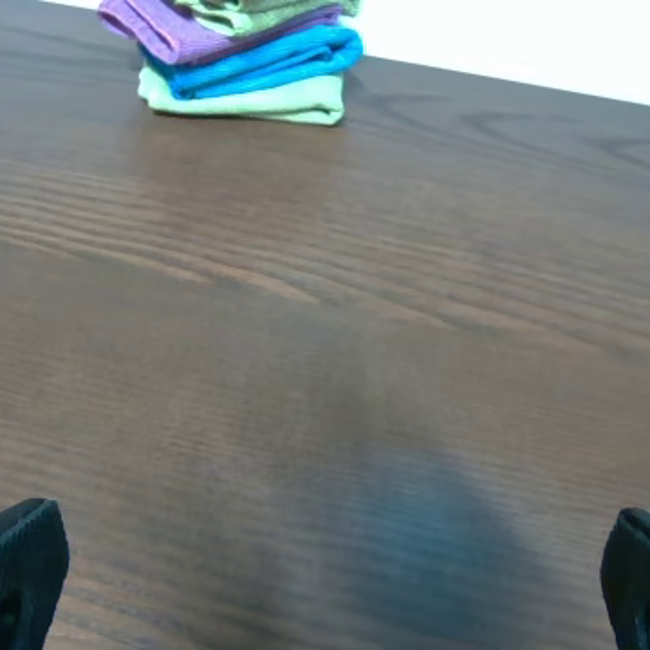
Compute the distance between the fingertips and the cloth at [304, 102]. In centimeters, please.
roughly 40.5cm
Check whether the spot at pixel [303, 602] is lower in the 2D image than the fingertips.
yes
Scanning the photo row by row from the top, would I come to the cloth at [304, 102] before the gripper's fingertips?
yes
